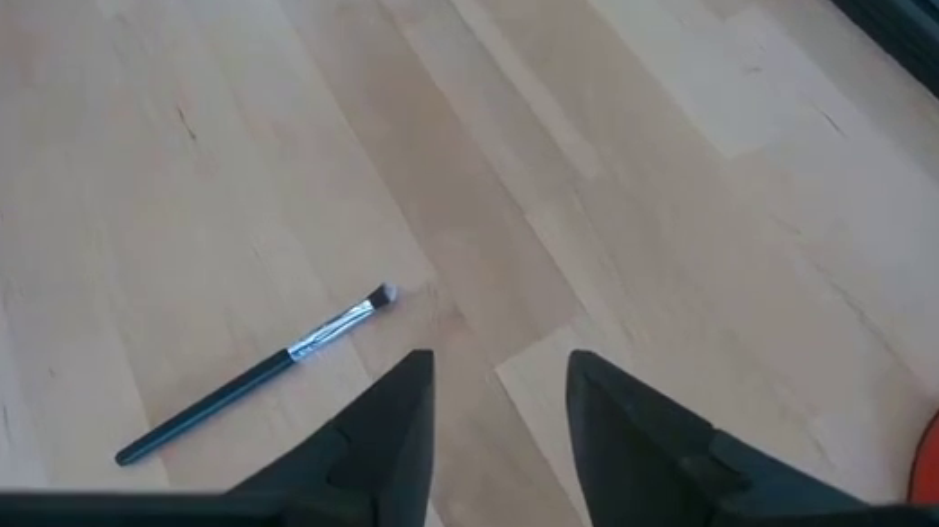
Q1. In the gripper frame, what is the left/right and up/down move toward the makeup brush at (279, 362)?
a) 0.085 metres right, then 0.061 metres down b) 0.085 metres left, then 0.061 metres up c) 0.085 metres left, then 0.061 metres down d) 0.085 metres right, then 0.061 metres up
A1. c

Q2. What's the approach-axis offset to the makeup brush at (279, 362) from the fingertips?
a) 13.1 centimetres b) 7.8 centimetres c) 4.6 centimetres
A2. a

